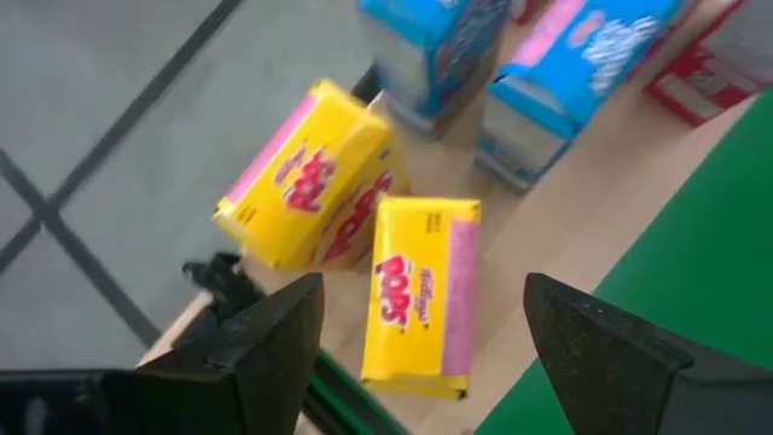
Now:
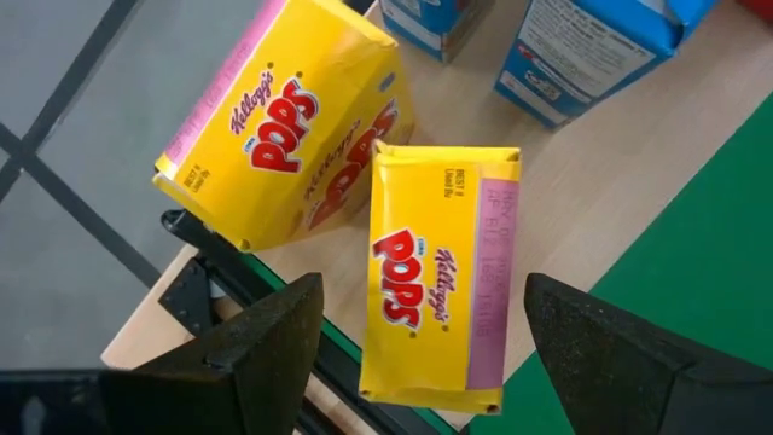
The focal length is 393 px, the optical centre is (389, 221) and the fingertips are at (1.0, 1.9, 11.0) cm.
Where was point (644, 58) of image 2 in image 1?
[559, 143]
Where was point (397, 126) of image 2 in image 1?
[395, 187]
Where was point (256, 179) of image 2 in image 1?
[289, 216]
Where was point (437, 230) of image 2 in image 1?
[421, 255]
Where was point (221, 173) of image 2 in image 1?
[265, 211]
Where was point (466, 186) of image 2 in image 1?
[442, 225]
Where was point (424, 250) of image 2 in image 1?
[412, 269]
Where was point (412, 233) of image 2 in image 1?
[403, 257]
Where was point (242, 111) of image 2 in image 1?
[283, 170]
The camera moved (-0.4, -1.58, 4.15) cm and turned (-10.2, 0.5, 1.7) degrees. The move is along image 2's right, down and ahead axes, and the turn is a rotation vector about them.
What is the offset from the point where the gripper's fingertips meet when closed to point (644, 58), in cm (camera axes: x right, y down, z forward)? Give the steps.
Match in image 1: (559, 143)
Lens distortion: small
With the camera's turn undone = (559, 143) rotated by (10.2, -0.5, -1.7) degrees = (561, 62)
Disparity in x = 561 - 644 = -83 px
Pixels from centre = 561 - 389 = 172 px
Depth = (focal length × move right - pixels from centre × move ahead) / disparity = (393 × (-0.4) - 172 × 4.15) / (-83) = (-157.2 - 713.8) / (-83) = -871 / (-83) = 10.5 cm
Right of the camera = (x - centre x) × depth / focal length = (644 - 389) × 10.5 / 393 = 6.8 cm
Down from the camera = (y - centre y) × depth / focal length = (58 - 221) × 10.5 / 393 = -4.4 cm
Offset = (right, down, depth) - fingertips = (6.8, -4.4, 10.5) - (1.0, 1.9, 11.0) = (5.8, -6.3, -0.5) cm
Would the fingertips close on that exact spot? no
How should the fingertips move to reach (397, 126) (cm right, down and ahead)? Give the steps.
Match in image 1: (395, 187)
Lens distortion: small
With the camera's turn undone = (395, 187) rotated by (10.2, -0.5, -1.7) degrees = (390, 115)
Disparity in y = 115 - 126 = -11 px
Pixels from centre = 115 - 221 = -106 px
Depth = (focal length × move down - pixels from centre × move ahead) / disparity = (393 × (-1.58) - (-106) × 4.15) / (-11) = (-620.94 - (-439.9)) / (-11) = -181.04 / (-11) = 16.5 cm
Right of the camera = (x - centre x) × depth / focal length = (397 - 389) × 16.5 / 393 = 0.3 cm
Down from the camera = (y - centre y) × depth / focal length = (126 - 221) × 16.5 / 393 = -4.0 cm
Offset = (right, down, depth) - fingertips = (0.3, -4.0, 16.5) - (1.0, 1.9, 11.0) = (-0.7, -5.9, 5.5) cm
Would the fingertips close on that exact spot? no
